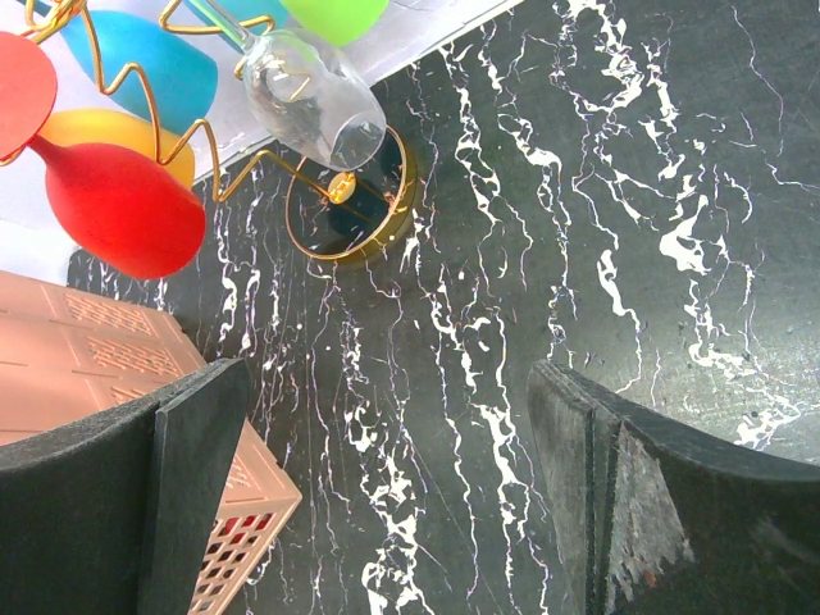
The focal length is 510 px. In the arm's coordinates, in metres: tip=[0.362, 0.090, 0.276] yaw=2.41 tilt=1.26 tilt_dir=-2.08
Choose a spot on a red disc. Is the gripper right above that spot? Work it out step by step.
Red disc: pixel (27, 69)
Going straight down, the gripper lands at: (590, 429)
Gap right in the picture ~ -0.178 m
Gap up in the picture ~ 0.158 m
Picture right, in the arm's axes = (cos(yaw), sin(yaw)) = (cos(2.41), sin(2.41)) = (-0.744, 0.668)
Picture up, in the arm's axes = (-sin(yaw), cos(yaw)) = (-0.668, -0.744)
Move = gap right * picture right + gap up * picture up = -0.178 * (-0.744, 0.668) + 0.158 * (-0.668, -0.744) = (0.027, -0.236) m
New position = tip + move = (0.362, 0.090) + (0.027, -0.236) = (0.389, -0.146) m
Length of the move = sqrt(0.027**2 + (-0.236)**2) = 0.238 m
Lined up (within 0.02 m)? 0.238 >= 0.02, so no
